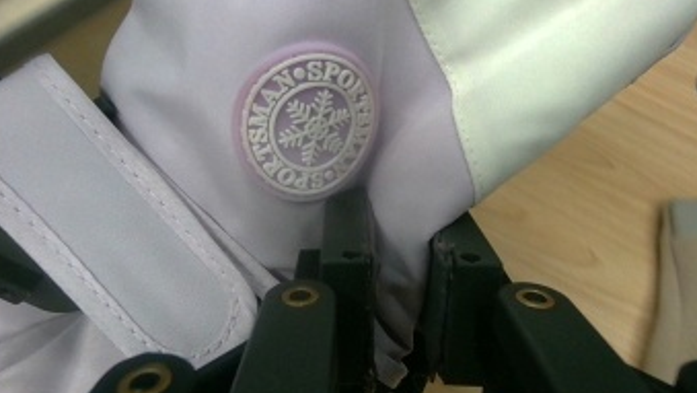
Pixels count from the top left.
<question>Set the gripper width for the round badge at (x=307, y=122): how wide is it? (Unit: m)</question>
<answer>roughly 0.025 meters</answer>
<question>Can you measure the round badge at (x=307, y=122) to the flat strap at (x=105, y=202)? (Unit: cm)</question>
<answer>roughly 4.0 centimeters</answer>
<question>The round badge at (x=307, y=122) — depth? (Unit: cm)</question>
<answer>roughly 8.4 centimeters</answer>
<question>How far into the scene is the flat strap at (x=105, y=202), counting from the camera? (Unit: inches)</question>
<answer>roughly 3.2 inches</answer>
